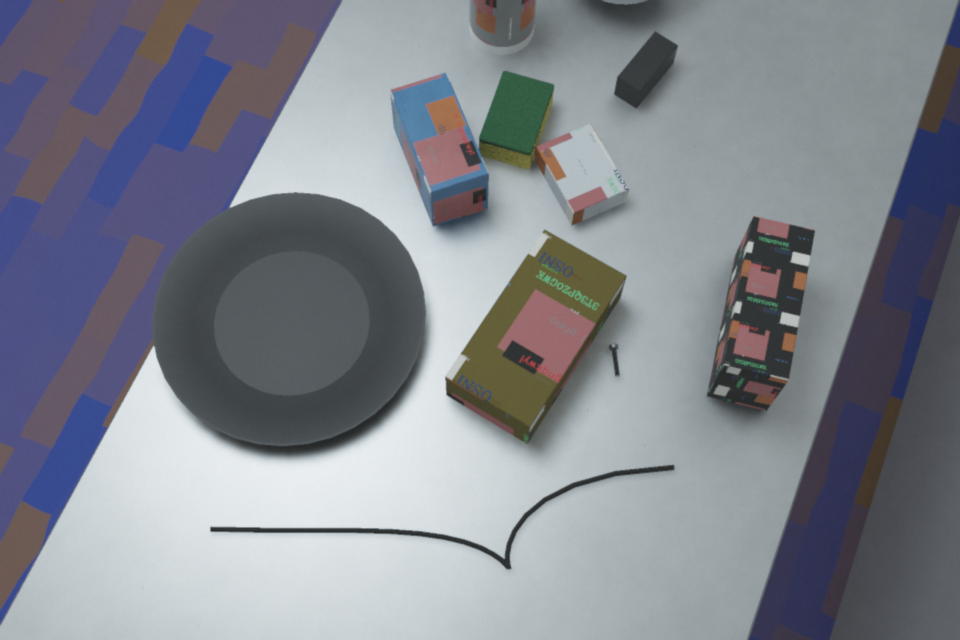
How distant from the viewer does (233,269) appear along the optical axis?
4.135 ft

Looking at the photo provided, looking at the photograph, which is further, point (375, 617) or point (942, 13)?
point (942, 13)

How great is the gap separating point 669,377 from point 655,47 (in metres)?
0.354

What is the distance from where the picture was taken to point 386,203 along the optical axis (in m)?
1.295

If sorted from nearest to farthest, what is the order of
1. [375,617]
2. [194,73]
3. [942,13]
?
[375,617], [942,13], [194,73]

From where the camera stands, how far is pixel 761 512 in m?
1.181

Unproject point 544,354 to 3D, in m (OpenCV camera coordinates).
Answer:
(0.060, 0.032, 1.176)

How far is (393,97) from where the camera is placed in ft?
4.112

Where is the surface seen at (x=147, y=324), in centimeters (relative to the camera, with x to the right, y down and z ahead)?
(-51.8, 0.7, 197.6)

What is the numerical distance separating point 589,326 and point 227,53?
1.200 m

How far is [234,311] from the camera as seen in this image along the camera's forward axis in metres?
1.246

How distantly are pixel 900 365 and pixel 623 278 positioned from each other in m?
0.922

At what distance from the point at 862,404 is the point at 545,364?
932mm

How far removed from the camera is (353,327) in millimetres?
1241

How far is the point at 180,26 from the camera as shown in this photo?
2.178 metres

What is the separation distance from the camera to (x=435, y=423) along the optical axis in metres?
1.210

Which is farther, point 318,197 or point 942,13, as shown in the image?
point 942,13
